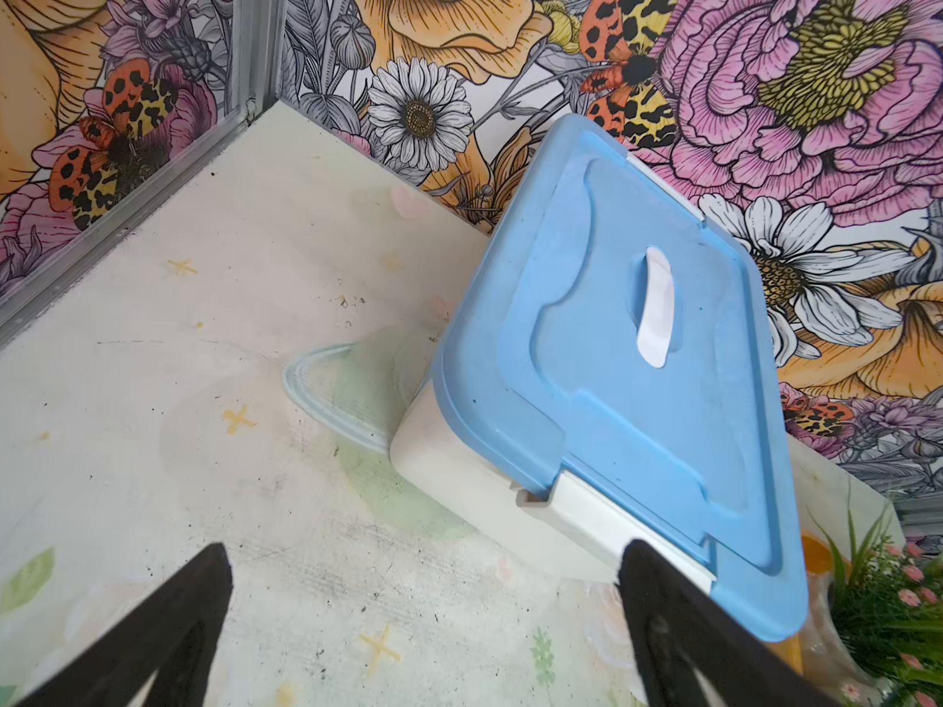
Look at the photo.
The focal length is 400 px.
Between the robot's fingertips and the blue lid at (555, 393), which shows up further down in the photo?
the robot's fingertips
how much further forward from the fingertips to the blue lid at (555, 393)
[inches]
around 4 in
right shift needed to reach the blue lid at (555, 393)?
yes
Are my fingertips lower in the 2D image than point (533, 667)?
no
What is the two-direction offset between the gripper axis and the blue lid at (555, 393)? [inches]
3 in to the right, then 1 in down
